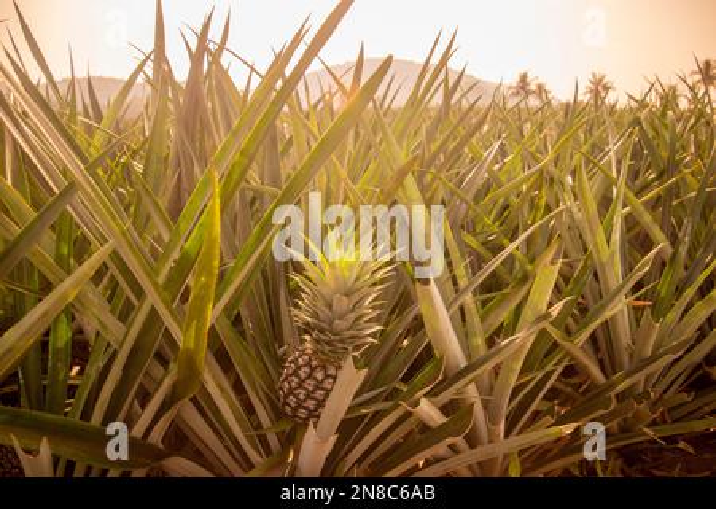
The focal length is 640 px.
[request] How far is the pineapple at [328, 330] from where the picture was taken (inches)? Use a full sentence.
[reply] The photo places the pineapple at [328, 330] at a depth of 38.6 inches.
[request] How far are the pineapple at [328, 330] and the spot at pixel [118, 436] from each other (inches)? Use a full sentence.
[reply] The distance from the pineapple at [328, 330] to the spot at pixel [118, 436] is 14.1 inches.
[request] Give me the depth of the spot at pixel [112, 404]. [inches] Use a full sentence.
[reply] The spot at pixel [112, 404] is at a depth of 38.8 inches.
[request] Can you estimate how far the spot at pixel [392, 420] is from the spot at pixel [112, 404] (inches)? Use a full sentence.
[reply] Measured in 3D, the distance from the spot at pixel [112, 404] to the spot at pixel [392, 420] is 17.0 inches.
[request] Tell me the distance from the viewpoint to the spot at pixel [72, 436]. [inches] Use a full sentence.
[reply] The spot at pixel [72, 436] has a depth from the camera of 38.1 inches.
